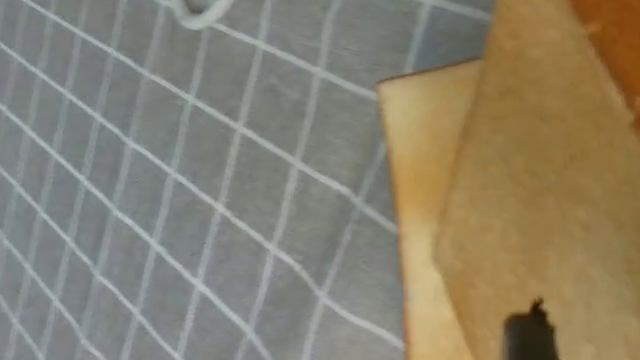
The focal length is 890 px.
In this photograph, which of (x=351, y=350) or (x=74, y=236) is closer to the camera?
(x=351, y=350)

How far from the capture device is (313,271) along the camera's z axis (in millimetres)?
368

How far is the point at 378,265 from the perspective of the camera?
0.336 metres

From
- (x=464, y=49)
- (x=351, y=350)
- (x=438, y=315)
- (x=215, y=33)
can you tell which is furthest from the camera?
(x=215, y=33)

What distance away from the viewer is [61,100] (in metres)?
0.575

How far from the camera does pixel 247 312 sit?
15.84 inches

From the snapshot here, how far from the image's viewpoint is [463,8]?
0.308m

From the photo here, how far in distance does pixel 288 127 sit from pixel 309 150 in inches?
0.74

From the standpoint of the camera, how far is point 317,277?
36.5 centimetres

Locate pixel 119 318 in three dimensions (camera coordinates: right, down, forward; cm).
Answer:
(-11.0, 7.6, 49.9)

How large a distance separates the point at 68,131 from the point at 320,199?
25.9cm

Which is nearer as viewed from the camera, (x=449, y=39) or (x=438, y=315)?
(x=438, y=315)

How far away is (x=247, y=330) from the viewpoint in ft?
1.317

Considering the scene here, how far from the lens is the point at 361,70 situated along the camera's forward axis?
0.350 m

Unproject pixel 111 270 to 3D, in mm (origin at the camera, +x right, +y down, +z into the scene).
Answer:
(-117, 51, 512)

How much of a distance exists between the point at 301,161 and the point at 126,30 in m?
0.188

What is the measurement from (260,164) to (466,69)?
180 millimetres

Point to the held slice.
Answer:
[591,206]
